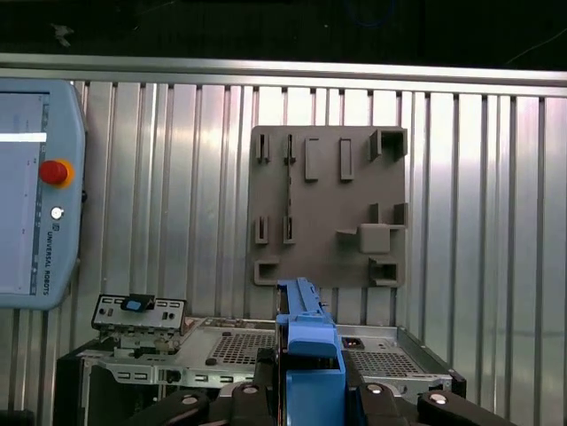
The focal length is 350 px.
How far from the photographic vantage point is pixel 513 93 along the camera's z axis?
0.479 meters

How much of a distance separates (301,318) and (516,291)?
463mm

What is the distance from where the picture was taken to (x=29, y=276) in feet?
1.451

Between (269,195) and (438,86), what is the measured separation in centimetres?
27.7

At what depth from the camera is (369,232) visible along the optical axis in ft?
1.089

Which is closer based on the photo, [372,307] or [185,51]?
[372,307]

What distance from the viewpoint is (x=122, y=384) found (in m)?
0.410

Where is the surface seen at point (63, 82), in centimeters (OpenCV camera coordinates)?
(-28.4, -17.4, 44.6)

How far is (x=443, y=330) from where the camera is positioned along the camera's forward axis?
0.474 m

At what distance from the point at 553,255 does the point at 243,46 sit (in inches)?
46.76

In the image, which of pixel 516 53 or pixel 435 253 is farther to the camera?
pixel 516 53

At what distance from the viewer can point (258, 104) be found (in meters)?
0.485

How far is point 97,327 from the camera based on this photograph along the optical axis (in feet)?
1.144

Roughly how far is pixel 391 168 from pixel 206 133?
0.255 m

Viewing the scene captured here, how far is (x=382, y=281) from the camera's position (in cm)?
43.1

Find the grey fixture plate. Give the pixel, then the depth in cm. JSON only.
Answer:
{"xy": [328, 203], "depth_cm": 46.9}

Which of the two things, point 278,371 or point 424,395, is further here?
point 278,371

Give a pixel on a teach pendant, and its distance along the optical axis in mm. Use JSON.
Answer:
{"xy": [27, 186], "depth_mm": 446}

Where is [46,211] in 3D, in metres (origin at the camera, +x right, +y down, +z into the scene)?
(-0.301, -0.007, 0.440)
